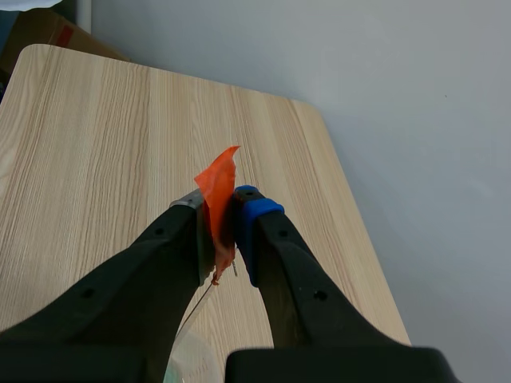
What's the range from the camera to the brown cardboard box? 795 mm
